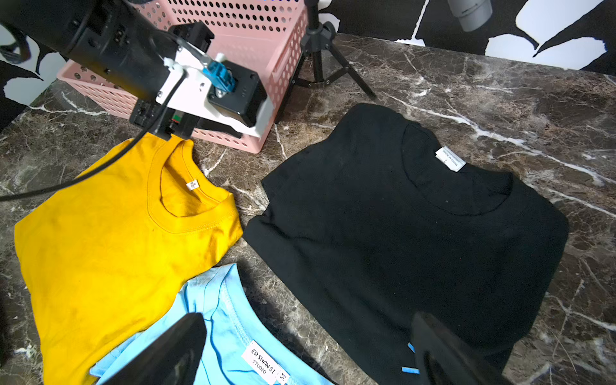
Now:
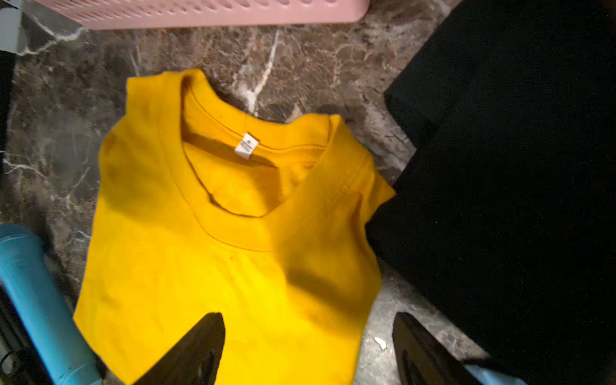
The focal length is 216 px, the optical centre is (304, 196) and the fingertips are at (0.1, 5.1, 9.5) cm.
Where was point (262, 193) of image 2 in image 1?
[186, 208]
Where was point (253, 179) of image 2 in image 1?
[186, 200]
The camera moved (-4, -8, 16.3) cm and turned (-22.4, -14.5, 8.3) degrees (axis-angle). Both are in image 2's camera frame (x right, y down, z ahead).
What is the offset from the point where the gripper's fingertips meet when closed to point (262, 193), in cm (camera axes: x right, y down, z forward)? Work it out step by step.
Same point in image 1: (186, 208)
Lens distortion: small
Without the rotation = (186, 208) rotated by (22.4, 14.5, -8.3) degrees = (243, 136)
Parallax in y = 136 - 193 = -57 px
Pixels from centre = 136 - 196 = -60 px
Depth = (focal length · move down - pixels from centre · move ahead) / parallax = (216 · (-8) - (-60) · 16.3) / (-57) = (-1728 - (-978)) / (-57) = -750 / (-57) = 13.2 cm
Right of the camera = (x - centre x) · depth / focal length = (262 - 304) · 13.2 / 216 = -2.6 cm
Down from the camera = (y - centre y) · depth / focal length = (193 - 196) · 13.2 / 216 = -0.2 cm
Offset = (right, down, depth) - fingertips = (-2.6, -0.2, 13.2) - (0.1, 5.1, 9.5) = (-2.7, -5.3, 3.7) cm
Would the fingertips close on that exact spot? no
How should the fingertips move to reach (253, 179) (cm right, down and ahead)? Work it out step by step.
Same point in image 1: (186, 200)
Lens distortion: small
Without the rotation = (186, 200) rotated by (22.4, 14.5, -8.3) degrees = (241, 129)
Parallax in y = 129 - 179 = -50 px
Pixels from centre = 129 - 196 = -67 px
Depth = (focal length · move down - pixels from centre · move ahead) / parallax = (216 · (-8) - (-67) · 16.3) / (-50) = (-1728 - (-1092.1)) / (-50) = -635.9 / (-50) = 12.7 cm
Right of the camera = (x - centre x) · depth / focal length = (253 - 304) · 12.7 / 216 = -3.0 cm
Down from the camera = (y - centre y) · depth / focal length = (179 - 196) · 12.7 / 216 = -1.0 cm
Offset = (right, down, depth) - fingertips = (-3.0, -1.0, 12.7) - (0.1, 5.1, 9.5) = (-3.1, -6.1, 3.2) cm
Would the fingertips close on that exact spot? no
